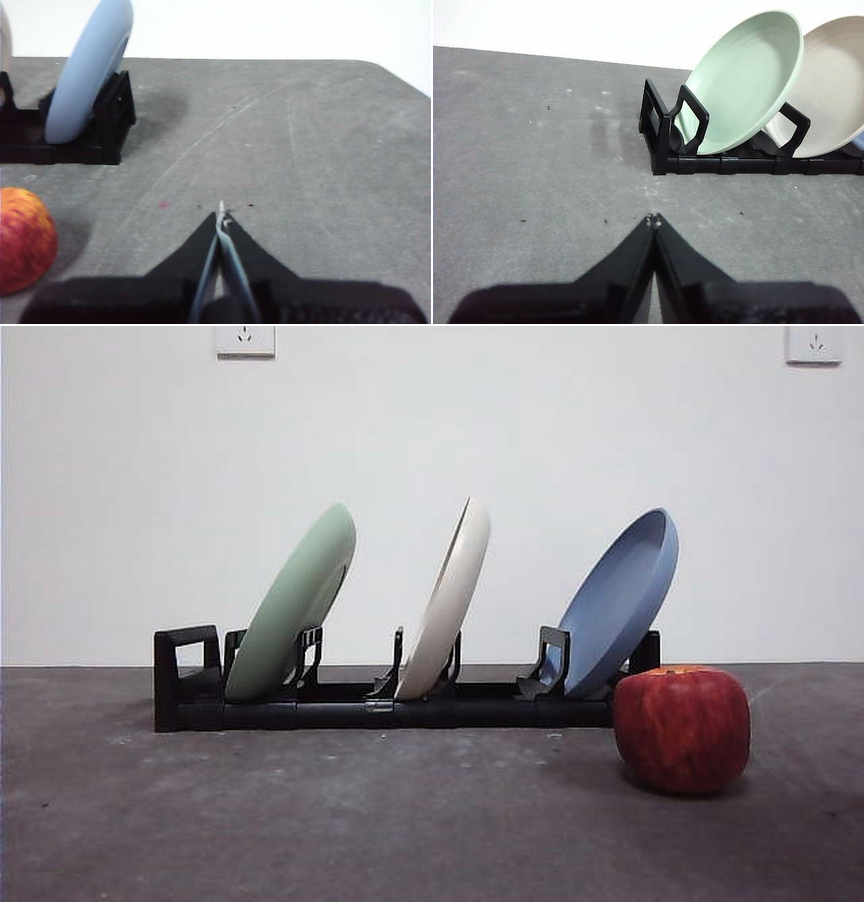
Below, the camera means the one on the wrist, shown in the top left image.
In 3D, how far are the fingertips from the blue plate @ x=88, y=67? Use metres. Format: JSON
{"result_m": 0.219}
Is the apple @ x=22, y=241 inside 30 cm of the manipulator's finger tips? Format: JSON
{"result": true}
